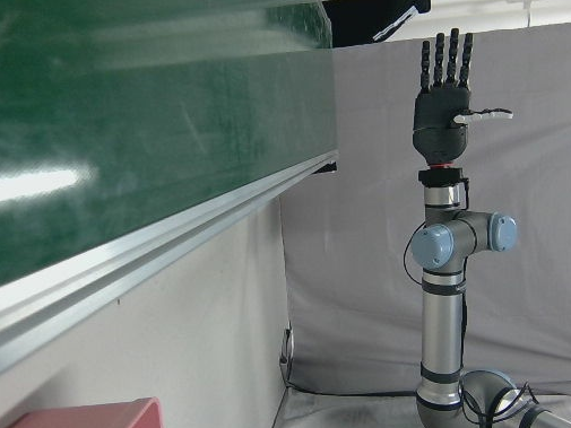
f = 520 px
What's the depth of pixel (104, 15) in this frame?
roughly 0.179 m
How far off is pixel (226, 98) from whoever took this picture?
roughly 0.317 m
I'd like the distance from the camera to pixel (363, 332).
roughly 1.499 m
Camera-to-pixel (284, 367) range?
roughly 1.426 m
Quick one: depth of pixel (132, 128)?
roughly 0.195 m
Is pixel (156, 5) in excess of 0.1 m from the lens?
yep
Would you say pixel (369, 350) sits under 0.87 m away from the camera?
nope
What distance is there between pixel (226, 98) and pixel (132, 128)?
roughly 0.129 m
